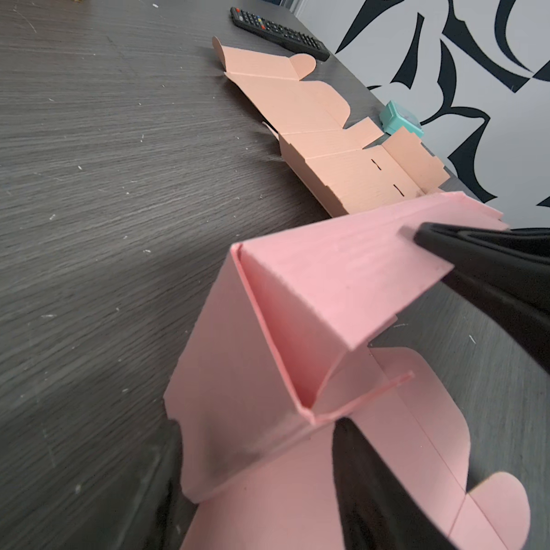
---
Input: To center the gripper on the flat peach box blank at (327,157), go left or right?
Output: Right
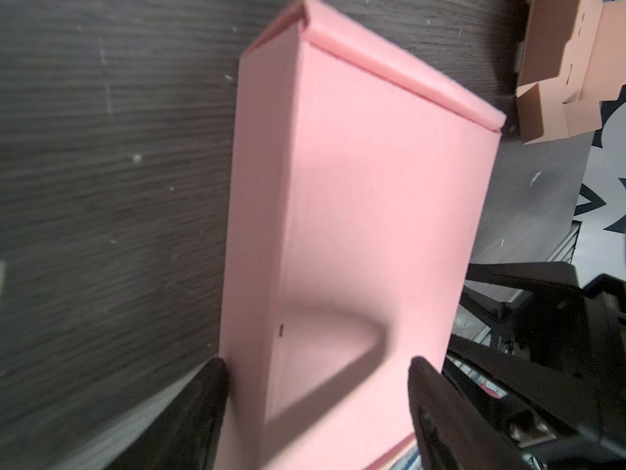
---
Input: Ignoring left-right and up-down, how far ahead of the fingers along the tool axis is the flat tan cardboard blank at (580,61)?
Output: About 28.0 cm
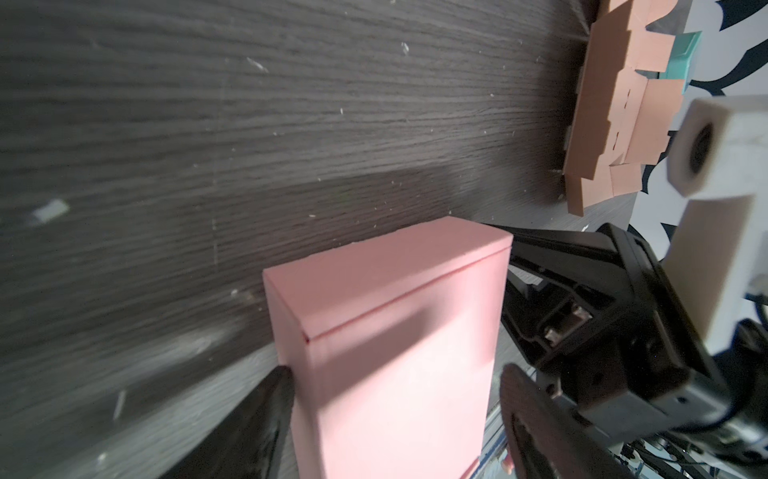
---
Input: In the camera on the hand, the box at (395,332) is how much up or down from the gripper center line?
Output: 1.7 cm up
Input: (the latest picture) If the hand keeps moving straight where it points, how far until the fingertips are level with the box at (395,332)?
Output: About 0.6 cm
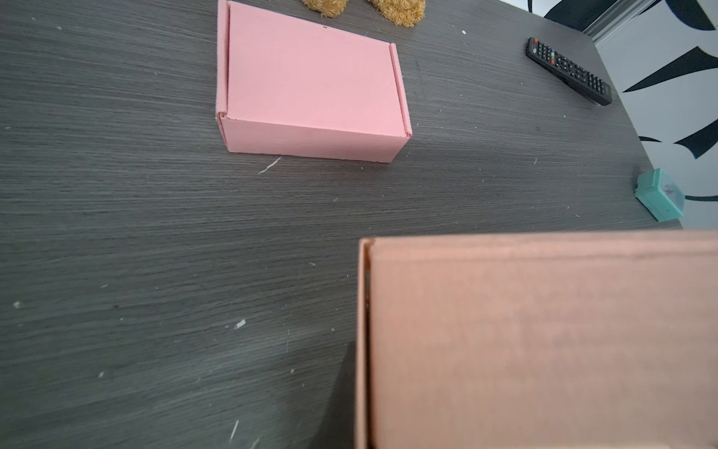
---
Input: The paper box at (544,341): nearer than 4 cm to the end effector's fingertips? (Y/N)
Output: N
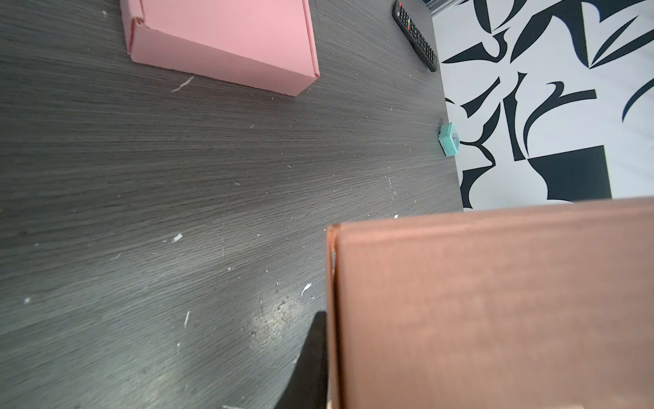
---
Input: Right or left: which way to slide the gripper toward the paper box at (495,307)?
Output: Right
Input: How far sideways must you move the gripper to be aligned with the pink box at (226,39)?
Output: 8.2 cm to the left
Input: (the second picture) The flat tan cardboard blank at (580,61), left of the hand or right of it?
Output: Right
